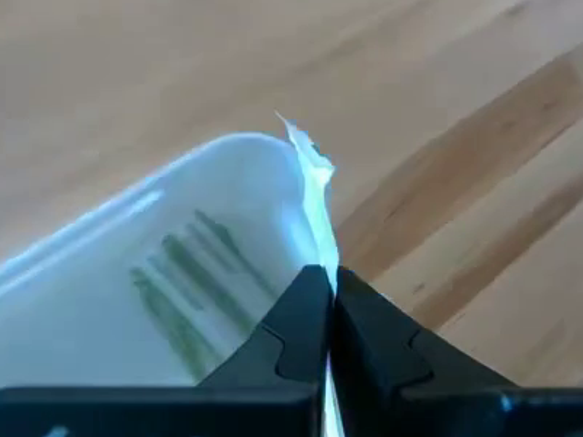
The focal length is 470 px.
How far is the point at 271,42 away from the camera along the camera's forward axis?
23.3cm

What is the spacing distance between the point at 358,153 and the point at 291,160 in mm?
38

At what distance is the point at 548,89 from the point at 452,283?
0.149 metres

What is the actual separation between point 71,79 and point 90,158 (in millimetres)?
35

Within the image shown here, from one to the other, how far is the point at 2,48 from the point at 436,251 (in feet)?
0.751

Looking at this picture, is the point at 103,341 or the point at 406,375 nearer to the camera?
the point at 406,375

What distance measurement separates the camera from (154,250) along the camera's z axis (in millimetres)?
206

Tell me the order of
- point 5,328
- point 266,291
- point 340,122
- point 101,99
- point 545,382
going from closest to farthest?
point 5,328 < point 101,99 < point 266,291 < point 340,122 < point 545,382

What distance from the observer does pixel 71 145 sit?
197 millimetres

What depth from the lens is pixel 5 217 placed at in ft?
0.611

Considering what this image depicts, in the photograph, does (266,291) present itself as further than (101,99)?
Yes

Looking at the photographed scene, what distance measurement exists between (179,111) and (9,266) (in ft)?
0.315

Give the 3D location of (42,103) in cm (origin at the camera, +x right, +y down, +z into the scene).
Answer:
(-10.4, -4.8, 19.4)

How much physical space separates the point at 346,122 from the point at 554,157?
0.492ft

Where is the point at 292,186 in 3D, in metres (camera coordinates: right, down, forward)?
(0.001, -0.016, 0.232)

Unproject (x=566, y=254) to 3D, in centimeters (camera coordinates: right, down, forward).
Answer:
(17.3, 2.3, 29.7)

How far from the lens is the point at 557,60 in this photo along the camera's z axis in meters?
0.308

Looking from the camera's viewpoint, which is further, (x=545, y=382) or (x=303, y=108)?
(x=545, y=382)

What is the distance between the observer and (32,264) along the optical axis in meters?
0.188

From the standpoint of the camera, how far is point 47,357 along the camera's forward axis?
0.609 ft

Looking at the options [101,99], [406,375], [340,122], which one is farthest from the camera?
[340,122]

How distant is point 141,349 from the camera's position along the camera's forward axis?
19.9cm

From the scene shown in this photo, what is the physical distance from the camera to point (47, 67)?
0.640 feet
